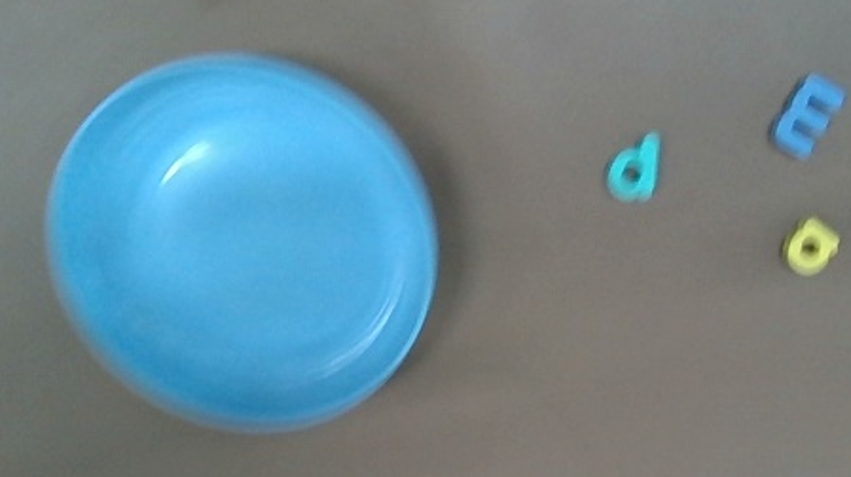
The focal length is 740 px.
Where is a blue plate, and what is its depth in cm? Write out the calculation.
Location: (243, 245)
Endpoints: (65, 152), (417, 328)
Size in the image = √((417 - 65)² + (328 - 152)²) = 394 px
Physical size ≈ 19.6 cm
Depth = focal length × physical size / size in the image = 740 × 19.6 / 394 = 36.8 cm
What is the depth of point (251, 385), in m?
0.424
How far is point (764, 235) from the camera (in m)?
0.410
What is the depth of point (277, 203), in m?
0.394
